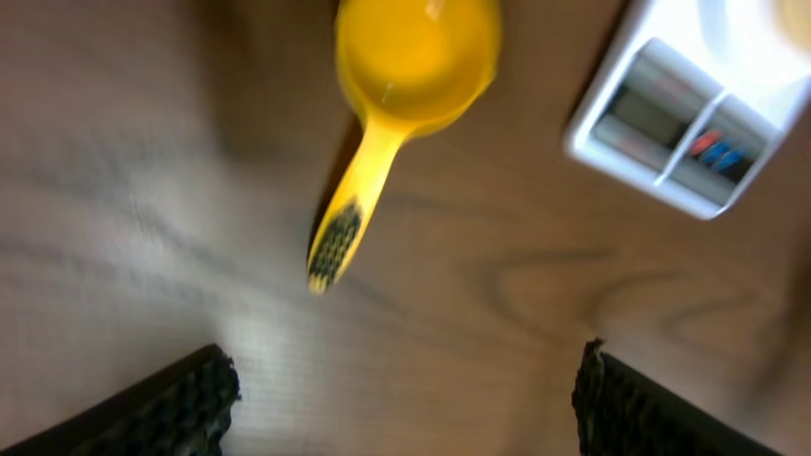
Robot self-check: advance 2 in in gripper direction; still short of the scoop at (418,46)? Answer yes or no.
Yes.

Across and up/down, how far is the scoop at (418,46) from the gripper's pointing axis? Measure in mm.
5 mm right, 65 mm up.

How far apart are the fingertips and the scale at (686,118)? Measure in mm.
Roughly 236 mm.

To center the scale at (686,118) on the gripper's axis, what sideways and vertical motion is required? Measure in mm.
161 mm right, 26 mm up.

